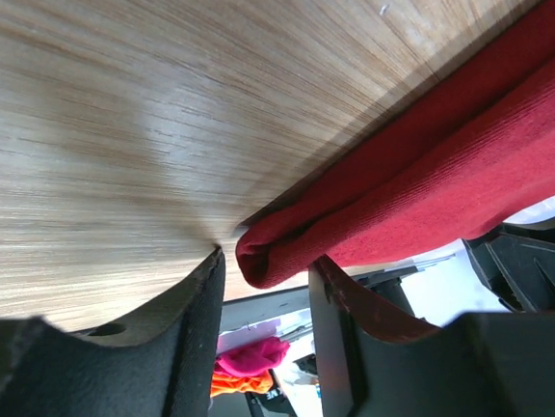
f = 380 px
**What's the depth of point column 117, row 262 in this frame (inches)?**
Its depth is about 4.6 in.

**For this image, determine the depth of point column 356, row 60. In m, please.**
0.069 m from the camera.

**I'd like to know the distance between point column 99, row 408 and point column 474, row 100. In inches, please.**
roughly 3.6 in

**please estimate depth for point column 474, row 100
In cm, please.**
The camera is 8.7 cm from point column 474, row 100.

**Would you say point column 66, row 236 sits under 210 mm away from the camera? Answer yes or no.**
yes

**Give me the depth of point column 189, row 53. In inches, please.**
Approximately 2.1 in.

